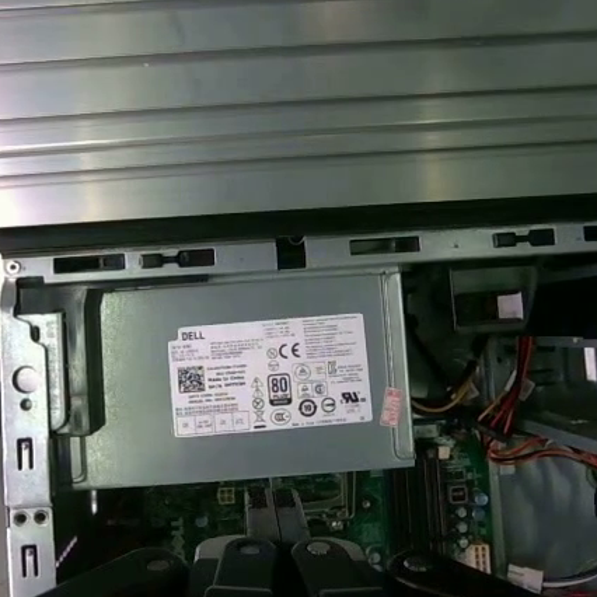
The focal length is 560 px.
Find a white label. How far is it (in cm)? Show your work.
Position in the image: (275, 374)
Edge pixels: (171, 384), (368, 367)
Size in pixels = sqrt((368 - 171)^2 + (384 - 367)^2) = 198 px
Actual size ≈ 7.7 cm
Distance from the camera = focal length * actual size / size in pixels = 560 * 7.7 / 198 = 21.8 cm
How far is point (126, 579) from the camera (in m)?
0.10
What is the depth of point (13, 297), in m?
0.20
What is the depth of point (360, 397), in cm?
21.6
